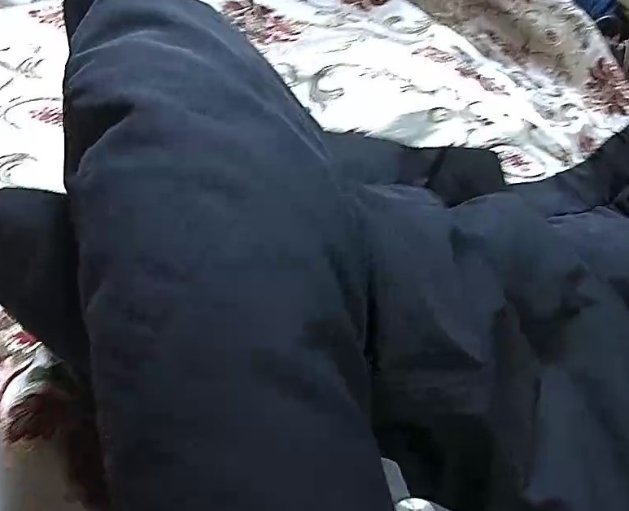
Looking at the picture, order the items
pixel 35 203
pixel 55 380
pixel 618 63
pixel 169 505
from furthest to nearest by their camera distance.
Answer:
pixel 618 63, pixel 55 380, pixel 35 203, pixel 169 505

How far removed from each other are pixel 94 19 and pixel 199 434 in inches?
4.70

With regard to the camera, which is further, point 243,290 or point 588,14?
point 588,14

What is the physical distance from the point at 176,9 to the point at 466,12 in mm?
1192

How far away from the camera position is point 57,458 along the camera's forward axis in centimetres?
16.0

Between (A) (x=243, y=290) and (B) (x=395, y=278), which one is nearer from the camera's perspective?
(A) (x=243, y=290)

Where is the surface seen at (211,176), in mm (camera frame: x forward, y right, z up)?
(91, -19, 15)

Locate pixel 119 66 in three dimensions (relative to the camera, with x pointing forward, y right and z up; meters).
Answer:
(0.105, -0.045, 0.045)

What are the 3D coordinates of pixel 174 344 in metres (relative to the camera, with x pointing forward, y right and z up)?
(0.074, -0.021, -0.014)

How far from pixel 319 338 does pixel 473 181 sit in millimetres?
194

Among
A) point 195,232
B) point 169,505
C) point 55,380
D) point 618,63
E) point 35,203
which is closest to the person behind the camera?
point 169,505

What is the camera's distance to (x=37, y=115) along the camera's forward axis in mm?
311

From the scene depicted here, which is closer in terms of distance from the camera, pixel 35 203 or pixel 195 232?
pixel 195 232

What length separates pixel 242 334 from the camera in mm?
77

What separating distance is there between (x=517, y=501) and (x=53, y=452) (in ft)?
0.541

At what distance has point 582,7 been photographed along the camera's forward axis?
44.02 inches

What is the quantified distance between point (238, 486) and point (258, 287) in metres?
0.033

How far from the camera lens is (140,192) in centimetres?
8.5

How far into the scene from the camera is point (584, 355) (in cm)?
18.0

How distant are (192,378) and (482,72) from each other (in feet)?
2.715

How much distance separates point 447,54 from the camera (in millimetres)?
626

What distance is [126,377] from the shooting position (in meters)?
0.074

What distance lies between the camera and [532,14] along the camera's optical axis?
1.095 metres
